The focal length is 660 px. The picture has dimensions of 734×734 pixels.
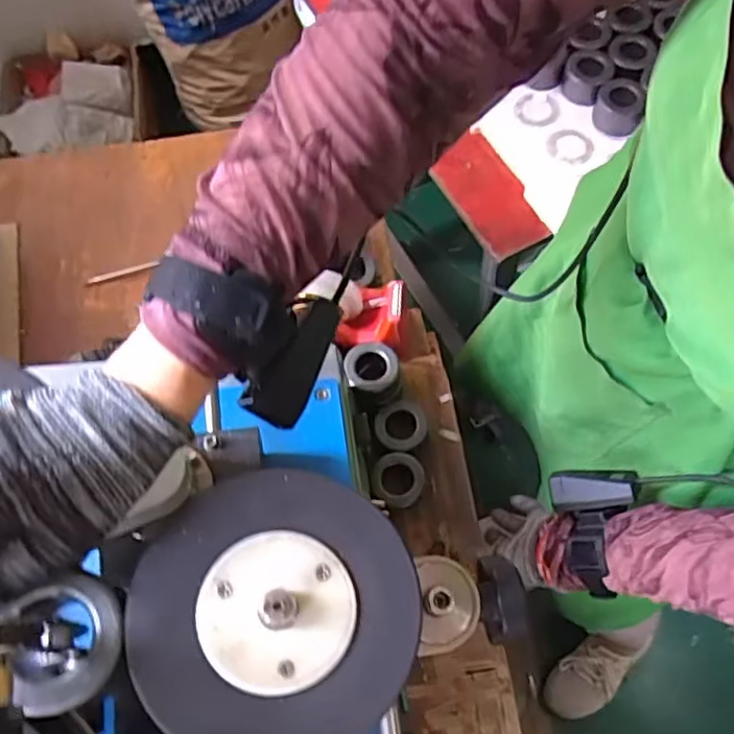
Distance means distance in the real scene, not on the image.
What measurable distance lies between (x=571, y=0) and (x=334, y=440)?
37.2 centimetres

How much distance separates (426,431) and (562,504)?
22.9 centimetres

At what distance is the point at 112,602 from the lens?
0.29m

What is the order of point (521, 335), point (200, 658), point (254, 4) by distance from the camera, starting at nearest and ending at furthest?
1. point (200, 658)
2. point (521, 335)
3. point (254, 4)

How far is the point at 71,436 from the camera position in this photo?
0.926 ft

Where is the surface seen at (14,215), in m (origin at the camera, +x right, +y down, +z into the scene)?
(-0.444, -0.187, 0.878)

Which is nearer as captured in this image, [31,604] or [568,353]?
[31,604]

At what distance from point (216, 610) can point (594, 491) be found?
34.1 cm

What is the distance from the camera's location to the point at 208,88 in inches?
60.87

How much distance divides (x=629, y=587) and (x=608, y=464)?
15.8 cm

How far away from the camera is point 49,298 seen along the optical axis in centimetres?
85.5

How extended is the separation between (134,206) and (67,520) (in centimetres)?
69.4

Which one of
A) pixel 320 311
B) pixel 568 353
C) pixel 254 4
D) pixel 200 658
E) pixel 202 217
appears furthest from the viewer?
pixel 254 4

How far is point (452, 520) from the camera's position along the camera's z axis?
2.351 feet

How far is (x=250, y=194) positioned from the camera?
12.22 inches

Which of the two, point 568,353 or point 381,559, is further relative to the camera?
point 568,353

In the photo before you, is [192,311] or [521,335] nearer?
[192,311]

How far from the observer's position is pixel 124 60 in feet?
5.17

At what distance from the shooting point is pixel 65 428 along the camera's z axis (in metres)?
0.28

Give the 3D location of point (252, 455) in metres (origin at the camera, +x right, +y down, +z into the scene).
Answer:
(-0.085, 0.068, 0.492)

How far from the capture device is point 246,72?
1.53m

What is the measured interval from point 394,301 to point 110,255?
39.4 centimetres

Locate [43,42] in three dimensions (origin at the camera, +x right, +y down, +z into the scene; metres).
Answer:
(-0.717, -0.715, 1.582)
